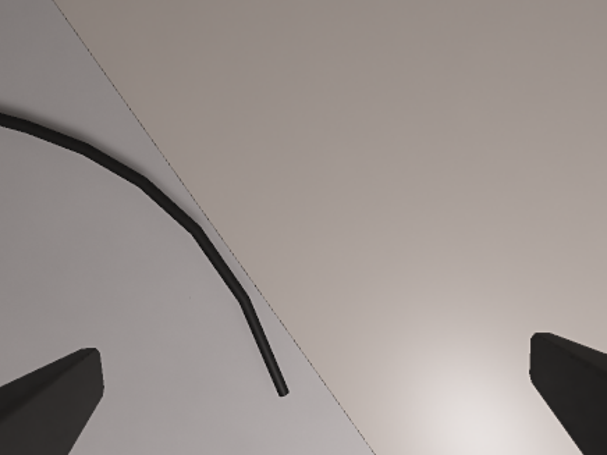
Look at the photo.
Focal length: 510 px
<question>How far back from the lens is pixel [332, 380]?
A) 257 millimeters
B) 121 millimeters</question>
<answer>A)</answer>
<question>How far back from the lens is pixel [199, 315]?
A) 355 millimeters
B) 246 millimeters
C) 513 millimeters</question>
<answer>B)</answer>
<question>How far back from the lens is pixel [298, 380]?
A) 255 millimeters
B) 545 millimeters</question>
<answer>A)</answer>
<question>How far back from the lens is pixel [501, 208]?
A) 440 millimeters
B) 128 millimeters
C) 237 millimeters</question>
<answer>C)</answer>
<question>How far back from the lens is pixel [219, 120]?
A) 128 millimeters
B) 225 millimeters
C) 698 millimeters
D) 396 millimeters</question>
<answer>B)</answer>
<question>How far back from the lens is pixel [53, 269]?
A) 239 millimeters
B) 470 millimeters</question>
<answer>A)</answer>
